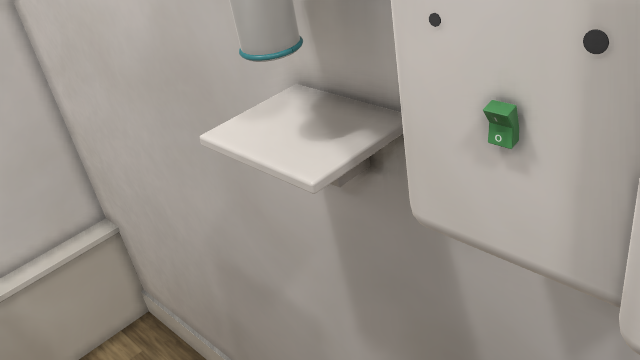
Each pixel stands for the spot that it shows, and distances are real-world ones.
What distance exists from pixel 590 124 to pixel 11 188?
1.598 metres

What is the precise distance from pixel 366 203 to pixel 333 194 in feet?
0.218

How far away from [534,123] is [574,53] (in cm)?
5.5

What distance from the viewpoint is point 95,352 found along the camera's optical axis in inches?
72.83

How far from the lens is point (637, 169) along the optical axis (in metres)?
0.343

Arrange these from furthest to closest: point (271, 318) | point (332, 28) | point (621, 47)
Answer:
point (271, 318), point (332, 28), point (621, 47)

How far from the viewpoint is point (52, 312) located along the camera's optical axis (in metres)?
1.725

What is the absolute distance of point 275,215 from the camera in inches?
41.11

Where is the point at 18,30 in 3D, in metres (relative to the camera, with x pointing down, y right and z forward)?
(-0.374, -0.754, 1.513)

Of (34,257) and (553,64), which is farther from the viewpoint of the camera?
(34,257)

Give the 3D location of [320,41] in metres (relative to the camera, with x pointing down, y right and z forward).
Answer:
(-0.170, 0.001, 0.740)

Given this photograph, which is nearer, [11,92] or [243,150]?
[243,150]

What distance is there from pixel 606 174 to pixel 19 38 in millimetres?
1525

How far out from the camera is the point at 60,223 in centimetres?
173.9

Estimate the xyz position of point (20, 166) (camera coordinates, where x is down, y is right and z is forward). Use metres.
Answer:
(-0.036, -0.798, 1.613)

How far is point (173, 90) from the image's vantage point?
3.584 ft

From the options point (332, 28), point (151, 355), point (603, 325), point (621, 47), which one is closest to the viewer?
point (621, 47)

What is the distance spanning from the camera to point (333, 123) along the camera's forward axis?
69.9 centimetres

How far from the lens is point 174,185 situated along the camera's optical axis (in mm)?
1311

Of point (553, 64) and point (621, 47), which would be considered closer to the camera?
point (621, 47)

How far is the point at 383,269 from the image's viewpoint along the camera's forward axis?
88.5 centimetres

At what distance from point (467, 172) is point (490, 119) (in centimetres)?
6.0
